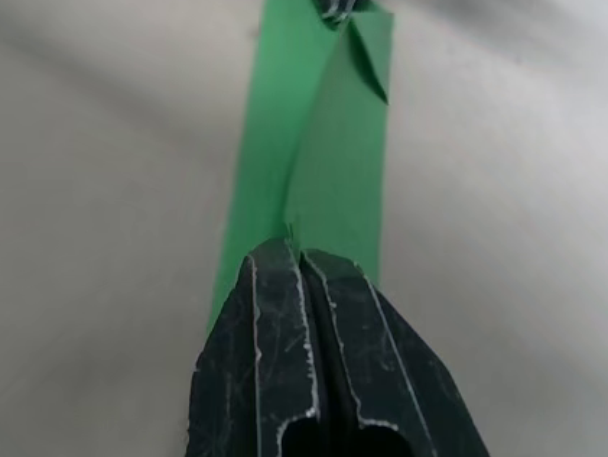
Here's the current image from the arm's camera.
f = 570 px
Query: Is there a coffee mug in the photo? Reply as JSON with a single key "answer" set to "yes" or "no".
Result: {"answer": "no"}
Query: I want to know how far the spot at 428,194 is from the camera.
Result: 13.6 cm
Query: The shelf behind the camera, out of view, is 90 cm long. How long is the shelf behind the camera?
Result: The shelf is 90 cm long.
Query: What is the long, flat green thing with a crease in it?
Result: A folded piece of paper
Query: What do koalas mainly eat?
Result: Koalas mainly eat eucalyptus leaves.
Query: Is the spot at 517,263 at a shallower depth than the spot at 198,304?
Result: no
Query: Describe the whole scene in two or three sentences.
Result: A strip of green paper with a folded-over flap lies on a plain pale grey surface. The worn black jaws of a gripper reach in from the bottom of the view, over the near end of the paper. Part of another dark object shows at the top edge.
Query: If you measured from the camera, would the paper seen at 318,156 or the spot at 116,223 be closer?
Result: the spot at 116,223
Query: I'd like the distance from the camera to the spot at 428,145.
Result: 14.3 cm
